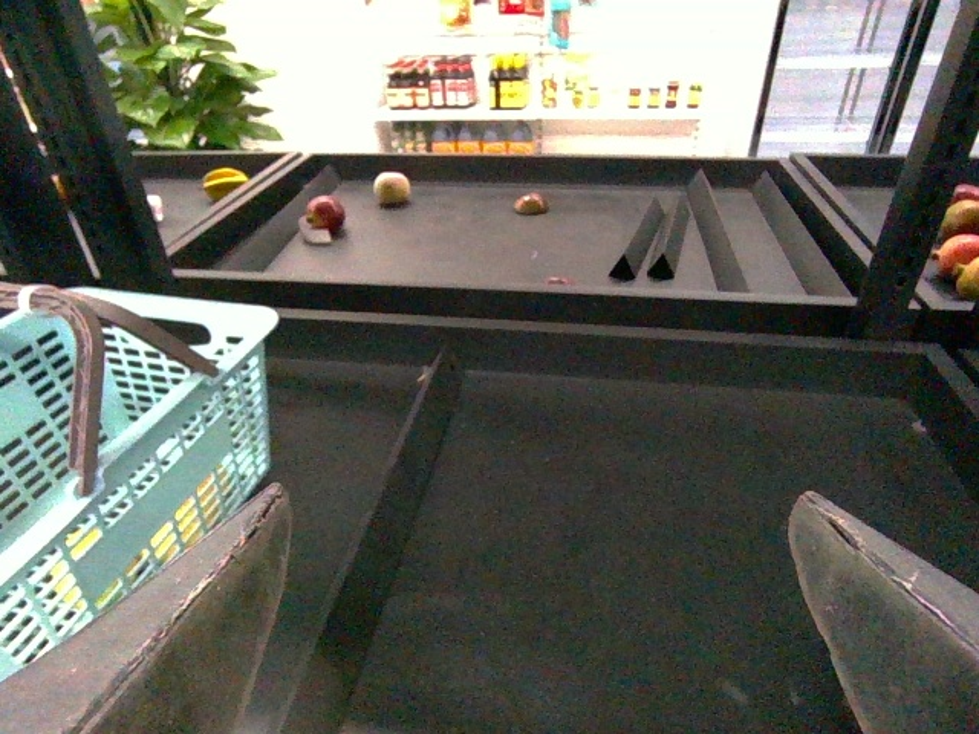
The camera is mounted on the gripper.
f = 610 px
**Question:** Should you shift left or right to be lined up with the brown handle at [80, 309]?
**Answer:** left

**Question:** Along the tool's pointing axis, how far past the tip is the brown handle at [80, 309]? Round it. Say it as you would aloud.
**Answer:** twenty-eight centimetres

